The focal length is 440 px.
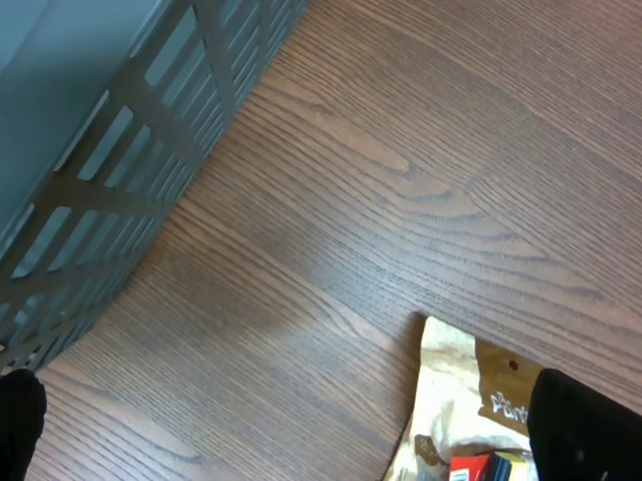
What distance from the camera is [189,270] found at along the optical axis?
0.334m

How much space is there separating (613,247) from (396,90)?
0.707 ft

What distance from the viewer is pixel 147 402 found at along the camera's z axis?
1.083ft

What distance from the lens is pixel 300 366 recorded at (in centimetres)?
34.2

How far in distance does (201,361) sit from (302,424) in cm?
9.4

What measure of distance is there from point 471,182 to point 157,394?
301mm

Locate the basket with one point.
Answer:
(52, 161)

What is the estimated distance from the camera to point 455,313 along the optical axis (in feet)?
1.165

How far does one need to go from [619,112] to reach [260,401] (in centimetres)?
37.0

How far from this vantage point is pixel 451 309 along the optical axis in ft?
1.164

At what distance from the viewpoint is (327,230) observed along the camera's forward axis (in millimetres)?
345

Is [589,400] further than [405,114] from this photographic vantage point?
No

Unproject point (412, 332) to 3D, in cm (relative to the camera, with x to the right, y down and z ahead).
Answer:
(7.1, 7.2, 35.1)

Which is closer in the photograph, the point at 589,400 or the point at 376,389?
the point at 589,400

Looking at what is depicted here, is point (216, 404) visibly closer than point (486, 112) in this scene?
Yes

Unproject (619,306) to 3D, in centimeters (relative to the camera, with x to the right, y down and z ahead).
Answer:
(23.9, 5.3, 36.9)

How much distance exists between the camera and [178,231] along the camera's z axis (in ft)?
1.092

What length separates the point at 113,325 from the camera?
1.074ft
